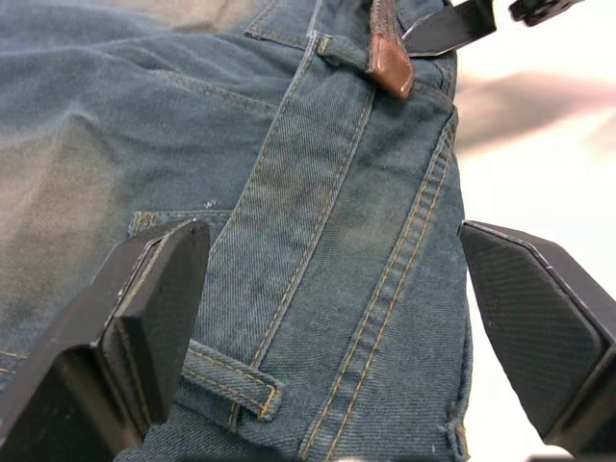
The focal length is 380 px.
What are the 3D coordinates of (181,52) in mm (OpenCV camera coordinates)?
(-86, -121, 258)

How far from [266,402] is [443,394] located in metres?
0.080

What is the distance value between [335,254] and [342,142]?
73 mm

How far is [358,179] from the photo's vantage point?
0.742 feet

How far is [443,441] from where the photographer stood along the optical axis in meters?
0.161

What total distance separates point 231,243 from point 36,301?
0.101m

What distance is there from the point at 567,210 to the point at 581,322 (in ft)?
0.708

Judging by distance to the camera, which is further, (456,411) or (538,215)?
(538,215)

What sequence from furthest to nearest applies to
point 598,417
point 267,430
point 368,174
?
point 368,174 > point 267,430 > point 598,417

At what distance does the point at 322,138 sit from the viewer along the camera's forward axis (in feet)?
0.768

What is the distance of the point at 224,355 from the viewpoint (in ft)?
0.559

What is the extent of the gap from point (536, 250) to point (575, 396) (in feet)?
0.089

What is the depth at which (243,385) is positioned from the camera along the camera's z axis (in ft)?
0.535

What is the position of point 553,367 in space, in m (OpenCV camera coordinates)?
(0.045, 0.025, 0.068)

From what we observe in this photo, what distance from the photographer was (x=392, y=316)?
0.629ft

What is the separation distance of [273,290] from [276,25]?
0.661 feet

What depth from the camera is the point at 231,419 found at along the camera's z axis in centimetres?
15.9

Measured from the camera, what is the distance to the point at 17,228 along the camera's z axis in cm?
21.4

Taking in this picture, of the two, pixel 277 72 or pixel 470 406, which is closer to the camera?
pixel 470 406

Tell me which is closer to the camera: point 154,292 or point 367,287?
point 154,292

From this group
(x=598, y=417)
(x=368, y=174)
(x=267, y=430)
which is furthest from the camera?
(x=368, y=174)

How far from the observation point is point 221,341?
0.175 m

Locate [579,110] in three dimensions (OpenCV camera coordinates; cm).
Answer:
(21.2, -9.3, 29.1)
